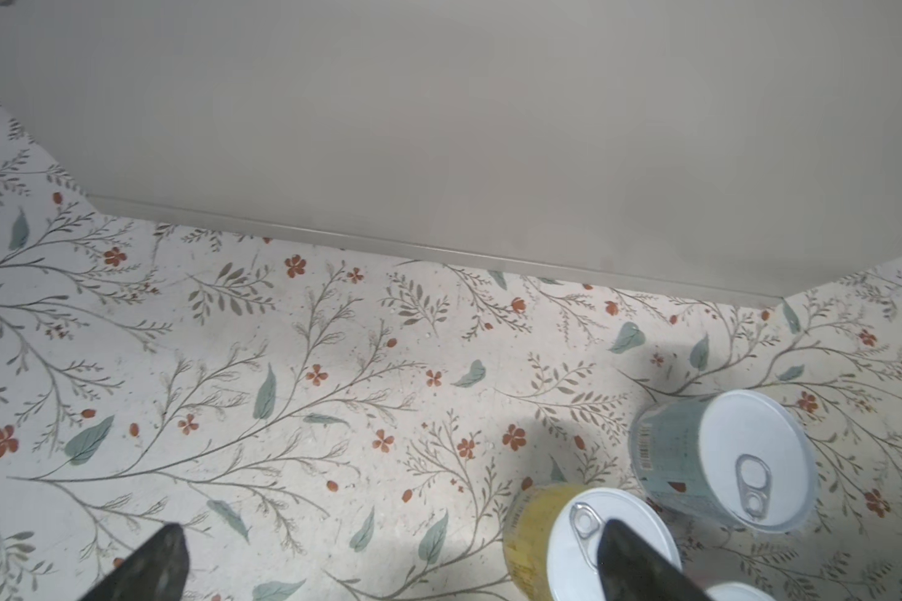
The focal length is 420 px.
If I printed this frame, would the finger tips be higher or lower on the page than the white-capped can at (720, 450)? In the frame, the finger tips appear lower than the white-capped can at (720, 450).
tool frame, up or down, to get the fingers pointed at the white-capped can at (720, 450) It's down.
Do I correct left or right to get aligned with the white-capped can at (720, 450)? Pretty sure it's right.
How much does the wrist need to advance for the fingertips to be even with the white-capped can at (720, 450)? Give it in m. It's 0.120 m.
